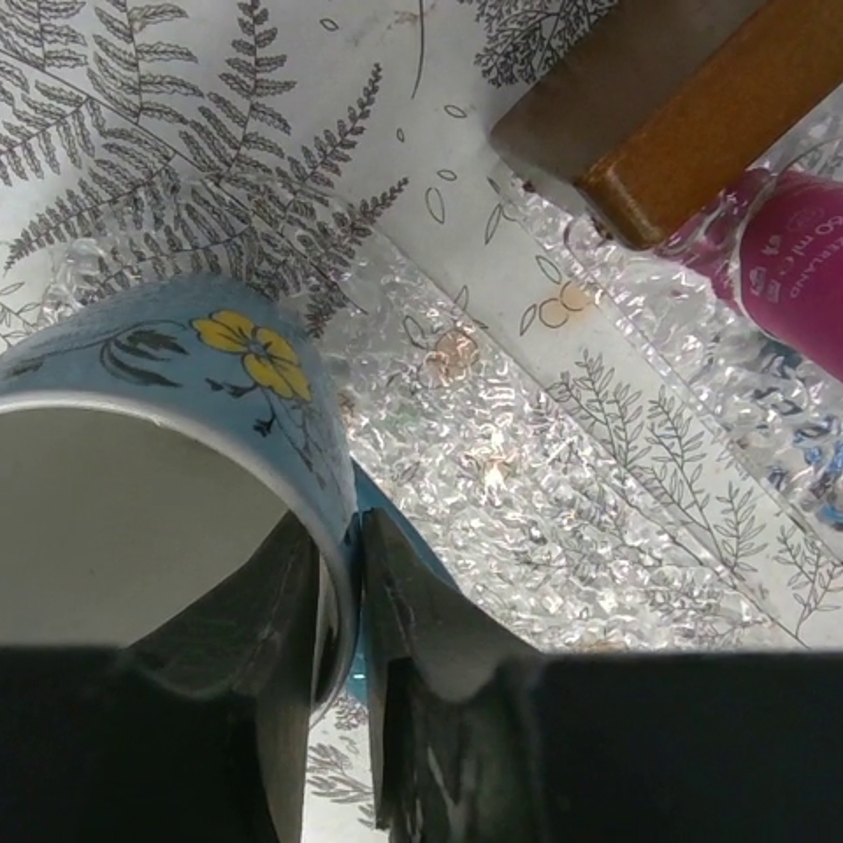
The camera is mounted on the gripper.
Query: 30mm forward along the gripper axis — would that still leave it short of the blue mug @ (x=95, y=478)?
[A] No
[B] Yes
Result: [A] No
Query: To grab the blue mug @ (x=95, y=478), do I steer left or right?
[A] right
[B] left
Result: [B] left
